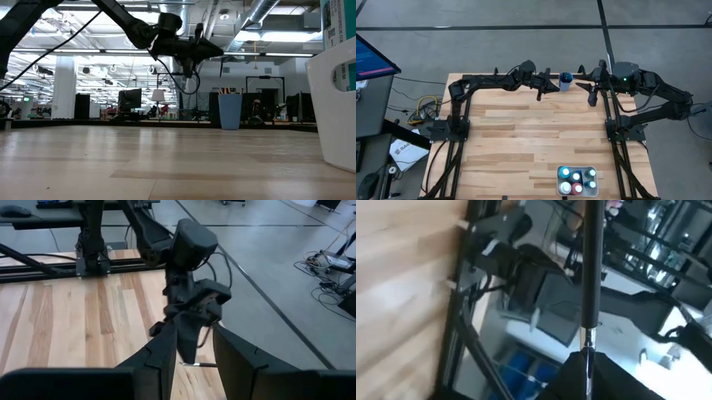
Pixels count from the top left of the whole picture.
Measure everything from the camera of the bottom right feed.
distance from camera to the point at [390, 262]?
Roughly 0.343 metres from the viewpoint.

Can you tell how far the thin dark paintbrush at [591, 261] is from the camera?
That's 0.098 metres.

how far the thin dark paintbrush at [591, 261] from the point at [390, 262]
Straight line: 0.306 metres.

